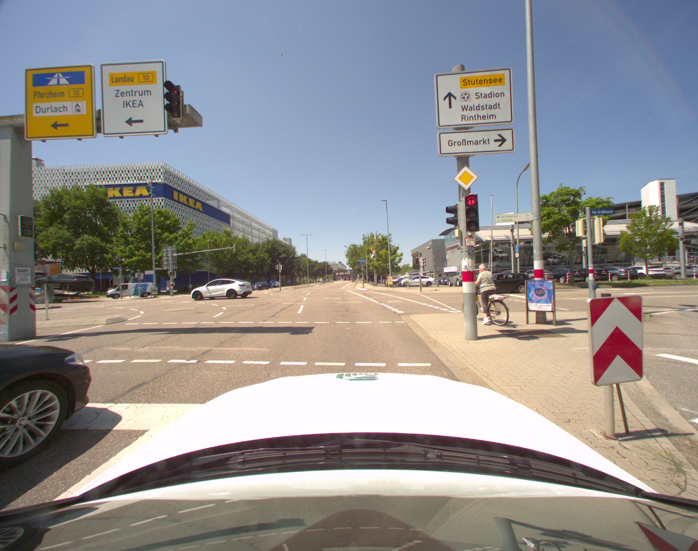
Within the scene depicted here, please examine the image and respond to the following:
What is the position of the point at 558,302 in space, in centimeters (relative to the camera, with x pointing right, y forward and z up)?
(961, 1229, -130)

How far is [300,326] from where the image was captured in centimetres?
783

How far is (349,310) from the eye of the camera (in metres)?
11.4

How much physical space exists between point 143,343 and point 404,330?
21.2 ft

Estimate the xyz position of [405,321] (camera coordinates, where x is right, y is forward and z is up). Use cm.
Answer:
(169, 849, -152)

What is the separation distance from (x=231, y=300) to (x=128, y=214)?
49680mm

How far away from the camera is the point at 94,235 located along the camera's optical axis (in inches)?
1721

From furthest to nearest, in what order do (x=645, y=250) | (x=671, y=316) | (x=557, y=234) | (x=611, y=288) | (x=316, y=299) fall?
(x=645, y=250), (x=557, y=234), (x=611, y=288), (x=316, y=299), (x=671, y=316)

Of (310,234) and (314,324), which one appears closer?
(314,324)

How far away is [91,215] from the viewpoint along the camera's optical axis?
4420 cm

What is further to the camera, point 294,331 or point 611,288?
point 611,288

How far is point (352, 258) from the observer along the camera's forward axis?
66.2 meters

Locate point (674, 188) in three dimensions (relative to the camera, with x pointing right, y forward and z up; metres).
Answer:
(90.99, 74.04, 23.87)

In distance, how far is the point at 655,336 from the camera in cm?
574

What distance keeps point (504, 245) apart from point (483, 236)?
353cm

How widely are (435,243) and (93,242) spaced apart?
73054mm

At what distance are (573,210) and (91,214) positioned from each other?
216ft

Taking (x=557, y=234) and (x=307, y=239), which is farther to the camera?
(x=307, y=239)

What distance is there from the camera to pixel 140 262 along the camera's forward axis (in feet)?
139

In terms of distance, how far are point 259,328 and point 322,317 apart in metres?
2.46

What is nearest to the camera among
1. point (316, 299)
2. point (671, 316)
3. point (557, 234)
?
point (671, 316)

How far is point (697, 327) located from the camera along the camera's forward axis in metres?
6.43

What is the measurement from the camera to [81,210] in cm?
4324
